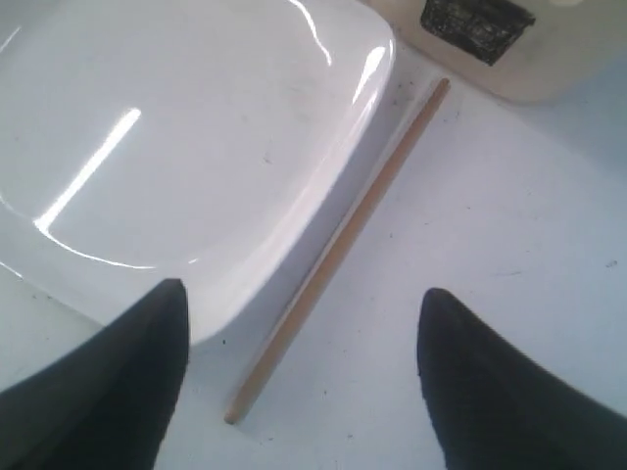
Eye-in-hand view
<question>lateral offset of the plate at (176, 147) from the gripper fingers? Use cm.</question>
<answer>left 7.7</answer>
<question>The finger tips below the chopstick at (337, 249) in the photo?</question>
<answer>yes</answer>
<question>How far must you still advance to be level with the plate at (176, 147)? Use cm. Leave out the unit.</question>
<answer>18.0</answer>
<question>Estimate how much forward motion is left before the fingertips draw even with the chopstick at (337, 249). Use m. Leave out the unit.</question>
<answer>0.143</answer>
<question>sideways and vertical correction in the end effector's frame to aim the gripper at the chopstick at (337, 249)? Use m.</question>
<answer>right 0.016 and down 0.039</answer>
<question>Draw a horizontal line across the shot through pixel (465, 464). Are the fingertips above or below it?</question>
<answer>above</answer>
